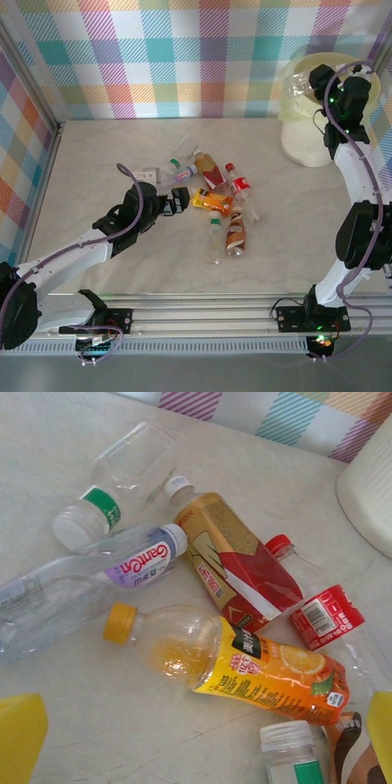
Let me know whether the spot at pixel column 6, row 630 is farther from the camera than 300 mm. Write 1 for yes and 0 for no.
0
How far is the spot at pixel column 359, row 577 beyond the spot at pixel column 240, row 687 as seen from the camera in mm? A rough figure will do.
207
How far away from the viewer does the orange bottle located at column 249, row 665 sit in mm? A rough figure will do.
239
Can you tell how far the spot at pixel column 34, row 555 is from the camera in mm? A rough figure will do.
281
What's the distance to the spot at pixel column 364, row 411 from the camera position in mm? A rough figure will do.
551
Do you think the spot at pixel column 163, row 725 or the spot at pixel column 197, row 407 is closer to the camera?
spot at pixel column 163, row 725
